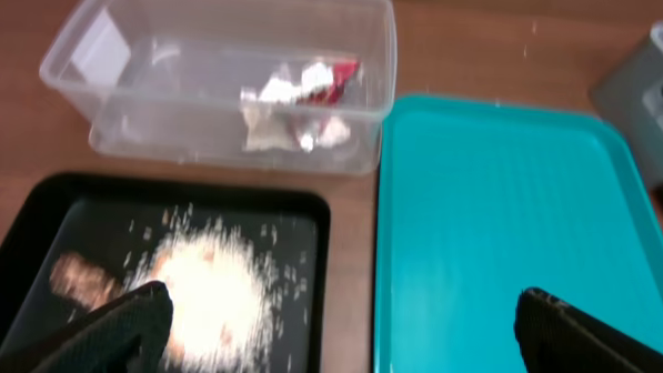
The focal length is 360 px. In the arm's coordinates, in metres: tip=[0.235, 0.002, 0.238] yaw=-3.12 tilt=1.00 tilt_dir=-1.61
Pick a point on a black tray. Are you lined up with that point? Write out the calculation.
Black tray: pixel (98, 208)
Where the gripper would land if lowered straight down: (317, 359)
Offset right in the image ≈ -0.221 m
Offset up in the image ≈ 0.130 m
Image right, in the arm's axes = (cos(yaw), sin(yaw)) = (cos(-3.12), sin(-3.12)) = (-1.000, -0.022)
Image up, in the arm's axes = (-sin(yaw), cos(yaw)) = (0.022, -1.000)
Move = offset right × image right + offset up × image up = -0.221 × (-1.000, -0.022) + 0.130 × (0.022, -1.000) = (0.224, -0.125) m
Goal = tip + move = (0.235, 0.002) + (0.224, -0.125) = (0.459, -0.123) m
Length of the move = √(0.224² + (-0.125)²) = 0.257 m
Lined up (within 0.02 m)? 0.257 ≥ 0.02, so no
